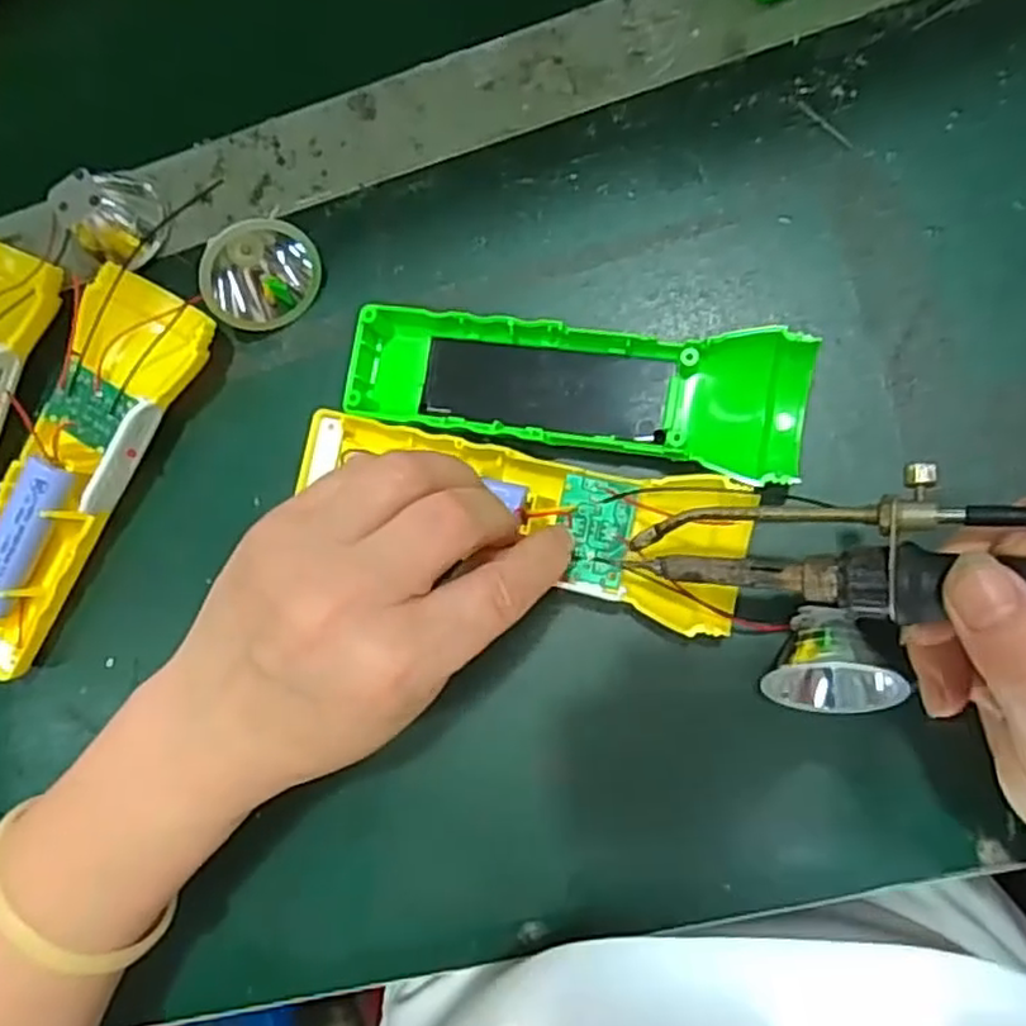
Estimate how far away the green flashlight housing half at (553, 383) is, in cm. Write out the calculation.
Edges: (351, 344), (805, 416)
Physical span ≈ 16.7 cm
Span in the image = √((805 - 351)² + (416 - 344)²) = 460 px
Focal length ≈ 820 px
Depth = focal length · physical span / span in the image = 820 · 16.7 / 460 = 29.8 cm
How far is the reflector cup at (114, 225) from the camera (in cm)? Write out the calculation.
Edges: (49, 207), (165, 207)
Physical span ≈ 4.6 cm
Span in the image = 165 - 49 = 116 px
Depth = focal length · physical span / span in the image = 820 · 4.6 / 116 = 32.5 cm
